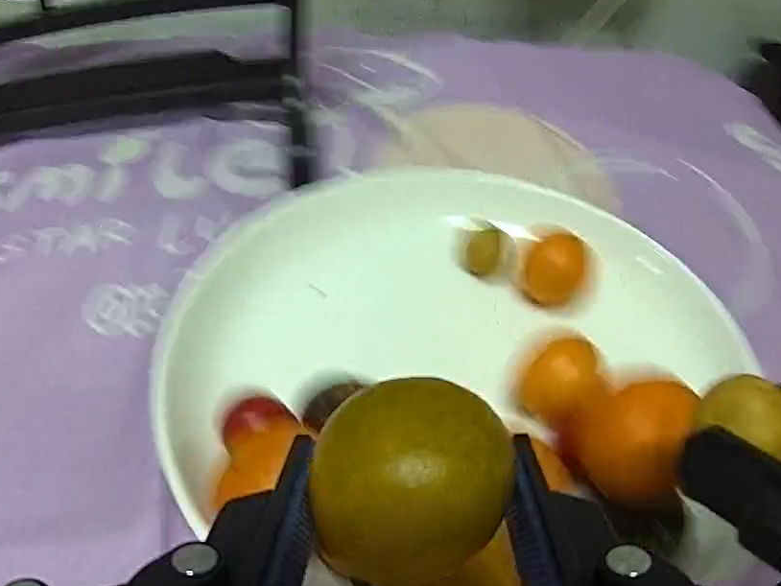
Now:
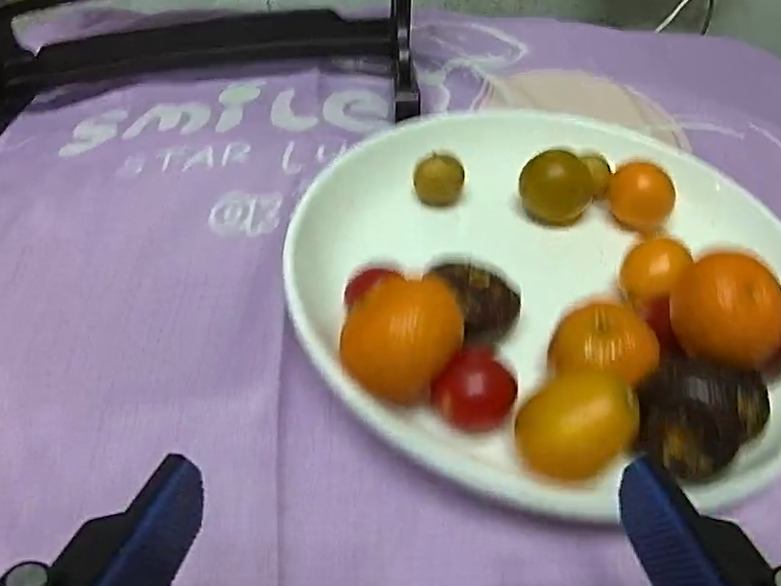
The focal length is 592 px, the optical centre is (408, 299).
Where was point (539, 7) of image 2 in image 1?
[457, 9]
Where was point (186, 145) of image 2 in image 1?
[68, 220]
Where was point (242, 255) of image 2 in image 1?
[125, 360]
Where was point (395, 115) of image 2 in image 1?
[290, 172]
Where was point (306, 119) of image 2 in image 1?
[192, 182]
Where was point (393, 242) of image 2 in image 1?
[274, 347]
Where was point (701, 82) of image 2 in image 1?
[626, 108]
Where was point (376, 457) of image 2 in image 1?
out of view
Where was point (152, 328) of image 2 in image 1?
[35, 453]
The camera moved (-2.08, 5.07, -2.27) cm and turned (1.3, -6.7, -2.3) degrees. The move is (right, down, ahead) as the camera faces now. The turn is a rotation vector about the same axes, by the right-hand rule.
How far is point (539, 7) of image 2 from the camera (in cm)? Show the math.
Match in image 1: (457, 9)
Lens distortion: too large to triangulate
Depth ≈ 98.1 cm
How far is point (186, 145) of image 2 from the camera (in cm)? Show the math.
Match in image 1: (68, 220)
Lens distortion: too large to triangulate
Depth ≈ 34.9 cm
